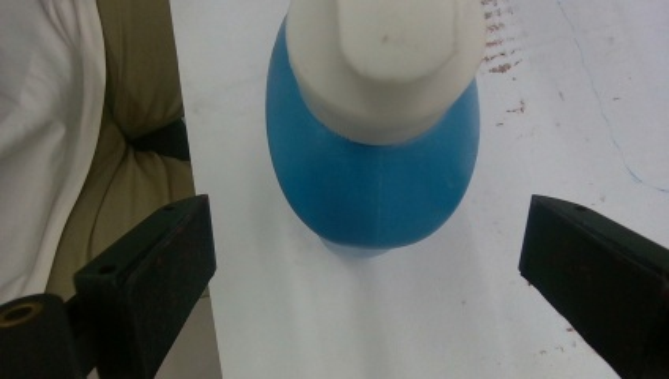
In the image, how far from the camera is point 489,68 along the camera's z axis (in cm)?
25.6

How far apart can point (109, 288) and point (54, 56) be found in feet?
1.252

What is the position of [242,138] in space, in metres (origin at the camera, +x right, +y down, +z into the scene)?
(-0.068, -0.037, 0.252)

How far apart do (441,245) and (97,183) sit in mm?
338

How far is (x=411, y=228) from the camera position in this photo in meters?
0.079

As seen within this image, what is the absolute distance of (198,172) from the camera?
24.9 centimetres

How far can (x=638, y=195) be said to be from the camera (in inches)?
9.29

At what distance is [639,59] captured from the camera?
25.5 centimetres

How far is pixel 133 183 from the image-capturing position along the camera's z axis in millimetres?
360

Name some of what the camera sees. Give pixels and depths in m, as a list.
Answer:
- bottle [371, 185]: 0.072 m

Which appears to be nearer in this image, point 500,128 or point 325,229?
point 325,229

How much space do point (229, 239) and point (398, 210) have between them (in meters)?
0.187

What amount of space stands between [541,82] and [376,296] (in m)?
0.198

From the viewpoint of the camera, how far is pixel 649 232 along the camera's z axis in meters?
0.231

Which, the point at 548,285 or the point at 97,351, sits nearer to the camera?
the point at 97,351

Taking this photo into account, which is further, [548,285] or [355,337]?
[355,337]

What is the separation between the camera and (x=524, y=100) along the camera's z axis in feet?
0.824

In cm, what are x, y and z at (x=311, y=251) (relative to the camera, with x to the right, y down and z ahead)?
(-1.5, 4.3, 23.5)
